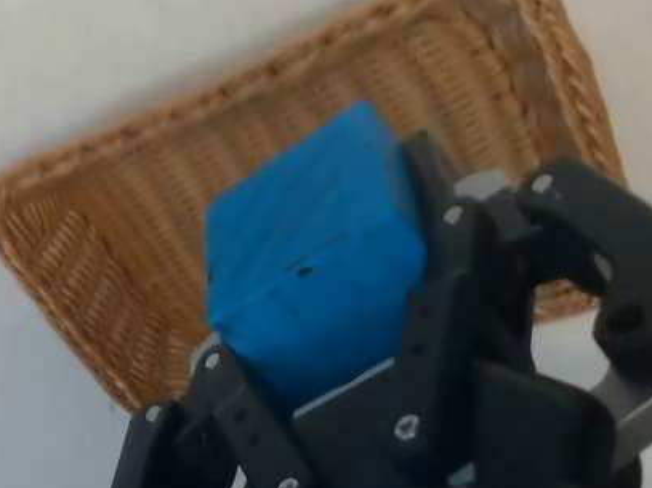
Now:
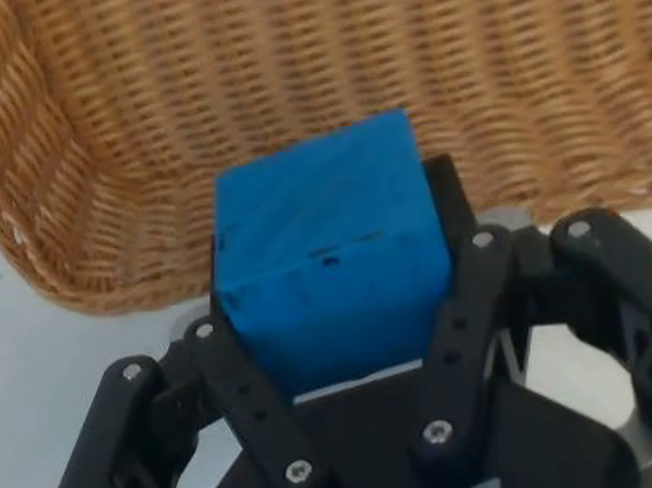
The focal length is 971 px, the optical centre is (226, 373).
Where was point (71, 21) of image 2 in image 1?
[138, 239]
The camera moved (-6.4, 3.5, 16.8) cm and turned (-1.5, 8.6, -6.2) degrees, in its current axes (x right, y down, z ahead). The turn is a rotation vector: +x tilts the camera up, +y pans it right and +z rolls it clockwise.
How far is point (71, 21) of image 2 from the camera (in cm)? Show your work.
Match in image 1: (138, 239)
Lens distortion: small
Corrected for the turn = (138, 239) rotated by (1.5, -8.6, 6.2) degrees = (5, 192)
Parallax in y = 192 - 21 = 171 px
Pixels from centre = 192 - 373 = -181 px
Depth = (focal length * move down - pixels from centre * move ahead) / parallax = (971 * 3.5 - (-181) * 16.8) / 171 = (3398.5 - (-3040.8)) / 171 = 6439.3 / 171 = 37.7 cm
